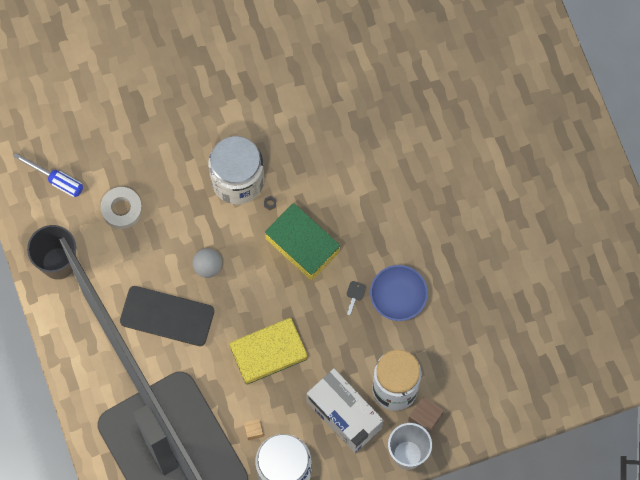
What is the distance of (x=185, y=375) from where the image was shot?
3.327 m

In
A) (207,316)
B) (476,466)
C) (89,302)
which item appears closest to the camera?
(89,302)

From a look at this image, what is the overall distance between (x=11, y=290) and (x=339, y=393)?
40.27 inches

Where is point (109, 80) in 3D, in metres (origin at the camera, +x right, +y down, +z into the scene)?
(-0.349, -0.264, 3.473)

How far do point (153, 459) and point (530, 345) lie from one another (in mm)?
626

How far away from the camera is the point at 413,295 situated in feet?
11.056

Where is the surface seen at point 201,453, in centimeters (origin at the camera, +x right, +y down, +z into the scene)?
(-18.6, 33.5, 329.3)

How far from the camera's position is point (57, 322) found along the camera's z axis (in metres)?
3.361

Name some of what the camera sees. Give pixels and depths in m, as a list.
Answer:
- jar (396, 380): 3.194 m
- cup (51, 251): 3.389 m

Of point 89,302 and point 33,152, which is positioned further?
point 33,152

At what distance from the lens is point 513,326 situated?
11.026 feet

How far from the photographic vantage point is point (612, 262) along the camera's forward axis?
11.122 ft

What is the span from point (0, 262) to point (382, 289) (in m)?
1.003

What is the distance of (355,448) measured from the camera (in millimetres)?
3260

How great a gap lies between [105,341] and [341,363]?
0.379 metres

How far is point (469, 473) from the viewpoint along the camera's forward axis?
395.8 centimetres

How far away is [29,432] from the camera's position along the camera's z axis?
397.8 centimetres

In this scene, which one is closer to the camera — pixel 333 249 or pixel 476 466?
pixel 333 249
